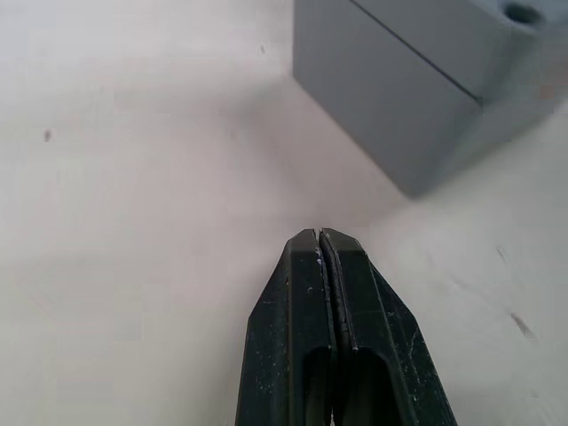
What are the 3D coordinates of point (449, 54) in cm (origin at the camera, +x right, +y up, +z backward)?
(3.7, 3.4, -7.7)

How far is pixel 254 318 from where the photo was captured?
63 millimetres

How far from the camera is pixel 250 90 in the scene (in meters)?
0.135

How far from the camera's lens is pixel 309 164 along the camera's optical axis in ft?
0.394

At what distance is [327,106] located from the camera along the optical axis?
0.427 feet

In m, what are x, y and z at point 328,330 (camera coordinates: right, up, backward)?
(0.008, -0.021, -0.062)

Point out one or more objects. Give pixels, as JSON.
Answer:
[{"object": "flat grey lid", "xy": [462, 40]}]

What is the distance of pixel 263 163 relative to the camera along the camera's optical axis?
4.96 inches

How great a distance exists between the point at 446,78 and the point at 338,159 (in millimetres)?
46

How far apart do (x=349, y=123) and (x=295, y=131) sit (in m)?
0.020

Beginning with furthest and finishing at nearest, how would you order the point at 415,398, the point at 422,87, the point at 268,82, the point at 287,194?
the point at 268,82 → the point at 287,194 → the point at 422,87 → the point at 415,398

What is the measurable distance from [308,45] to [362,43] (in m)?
0.031

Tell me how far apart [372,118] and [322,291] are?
0.065 metres

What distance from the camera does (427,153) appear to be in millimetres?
101

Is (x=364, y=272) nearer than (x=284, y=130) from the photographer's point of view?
Yes

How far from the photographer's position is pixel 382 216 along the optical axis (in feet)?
0.359

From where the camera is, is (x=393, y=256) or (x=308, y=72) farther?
(x=308, y=72)

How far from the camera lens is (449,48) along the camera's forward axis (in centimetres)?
7.6
